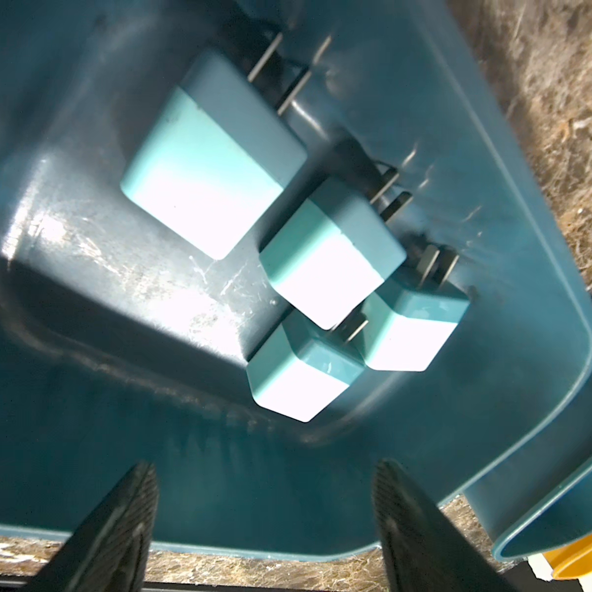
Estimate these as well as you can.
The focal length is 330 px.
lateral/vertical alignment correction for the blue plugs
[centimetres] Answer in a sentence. To point right at the blue plugs, I need to shift 1.7 centimetres to the left and 7.2 centimetres up.
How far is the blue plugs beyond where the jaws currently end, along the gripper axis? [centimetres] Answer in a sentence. Only counting the approach direction, the blue plugs is forward of the fingertip plane by 3.8 centimetres.
